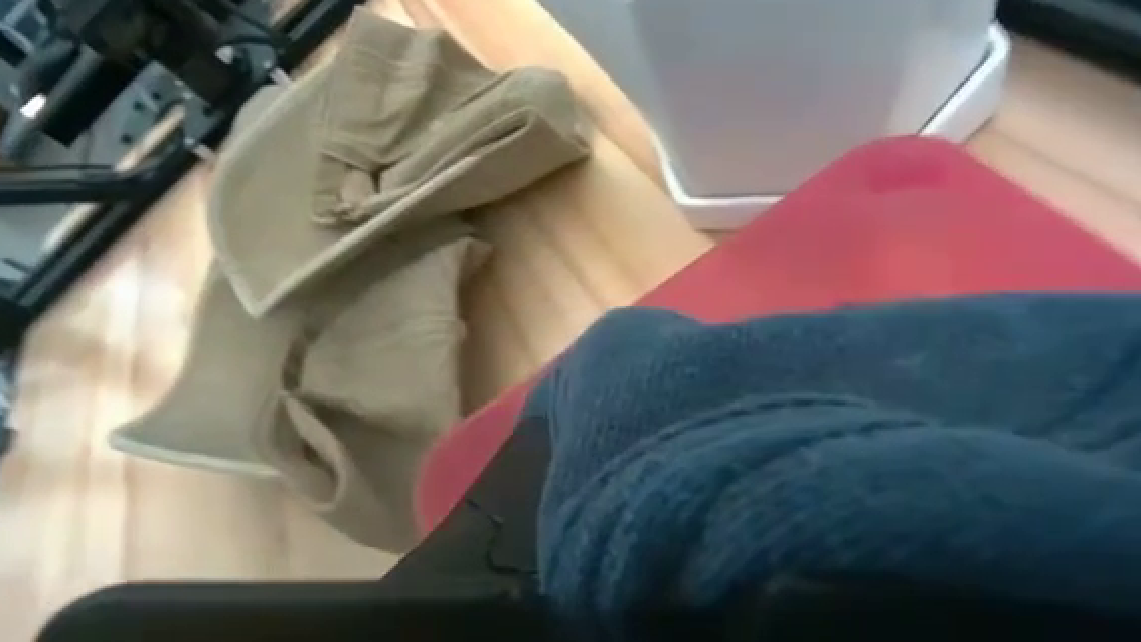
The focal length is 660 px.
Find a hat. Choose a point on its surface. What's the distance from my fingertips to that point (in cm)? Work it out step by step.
Where the fingertips would meet: pixel (554, 447), depth ≈ 10.9 cm
Hat: pixel (329, 162), depth ≈ 38.8 cm
Ahead = object depth − fingertip depth = 38.8 − 10.9 = 27.9 cm
Right of the fingertips ≈ -10.7 cm
Down from the fingertips ≈ -12.2 cm
Total distance = √(ahead² + right² + down²) = √(27.9² + (-10.7)² + (-12.2)²) = 32.3 cm
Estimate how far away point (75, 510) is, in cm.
47.9
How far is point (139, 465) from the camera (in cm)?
45.6
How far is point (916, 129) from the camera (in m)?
0.215
